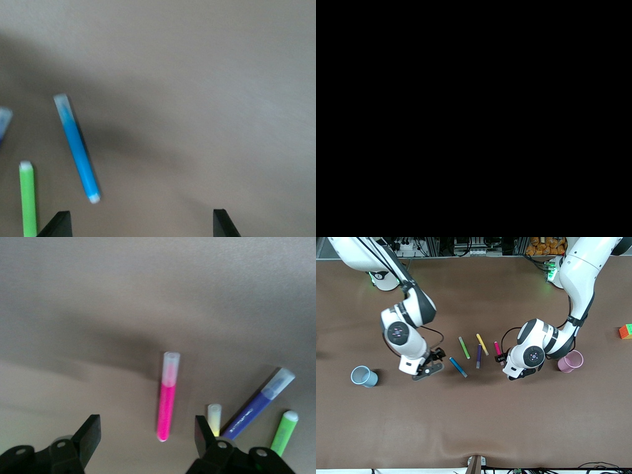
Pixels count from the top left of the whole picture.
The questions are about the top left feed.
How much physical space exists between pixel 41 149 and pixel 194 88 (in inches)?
7.81

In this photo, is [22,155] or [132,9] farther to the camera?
[22,155]

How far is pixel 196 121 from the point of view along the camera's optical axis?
27.5 centimetres

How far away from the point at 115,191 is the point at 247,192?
0.157m

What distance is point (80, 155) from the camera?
0.904ft

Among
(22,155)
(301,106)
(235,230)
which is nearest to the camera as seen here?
(235,230)

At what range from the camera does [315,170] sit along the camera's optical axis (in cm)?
26.9

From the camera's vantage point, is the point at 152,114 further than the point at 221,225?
Yes

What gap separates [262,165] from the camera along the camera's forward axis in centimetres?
27.3

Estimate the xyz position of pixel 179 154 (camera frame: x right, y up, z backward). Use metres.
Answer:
(0.025, -0.043, -0.281)

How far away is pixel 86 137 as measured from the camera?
0.286 metres

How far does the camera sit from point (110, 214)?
0.296m

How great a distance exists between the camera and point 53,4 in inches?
10.84

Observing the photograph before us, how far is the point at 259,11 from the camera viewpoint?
0.258 meters

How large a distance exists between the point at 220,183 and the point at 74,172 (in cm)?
17.7

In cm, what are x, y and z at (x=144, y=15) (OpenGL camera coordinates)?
(-1.4, 11.4, -26.9)

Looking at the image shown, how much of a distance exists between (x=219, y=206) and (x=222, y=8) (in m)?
0.224

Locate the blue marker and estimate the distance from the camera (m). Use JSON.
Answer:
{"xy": [77, 148], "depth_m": 0.275}
